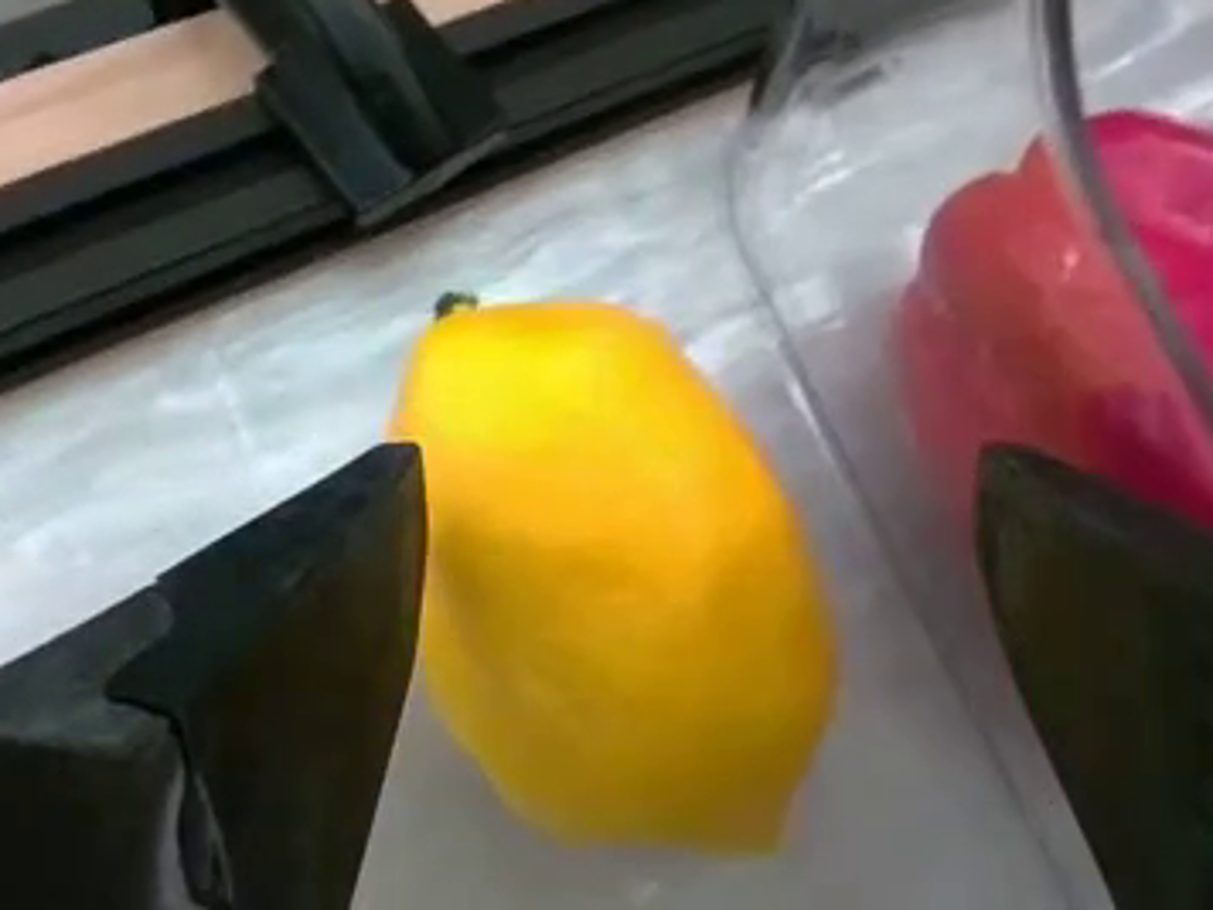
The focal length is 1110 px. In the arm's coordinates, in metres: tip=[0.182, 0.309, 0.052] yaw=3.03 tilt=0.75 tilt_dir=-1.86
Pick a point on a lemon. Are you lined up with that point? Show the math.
Lemon: at (608, 577)
Where the gripper would land, going straight down: (691, 509)
Error right in the picture ≈ -0.008 m
Error up in the picture ≈ -0.007 m
Picture right, in the arm's axes = (cos(yaw), sin(yaw)) = (cos(3.03), sin(3.03)) = (-0.994, 0.111)
Picture up, in the arm's axes = (-sin(yaw), cos(yaw)) = (-0.111, -0.994)
Move = error right × picture right + error up × picture up = -0.008 × (-0.994, 0.111) + (-0.007) × (-0.111, -0.994) = (0.009, 0.006) m
Target = tip + move = (0.182, 0.309) + (0.009, 0.006) = (0.191, 0.315) m
Length of the move = √(0.009² + 0.006²) = 0.011 m
Lined up (within 0.02 m)? 0.011 < 0.02, so yes
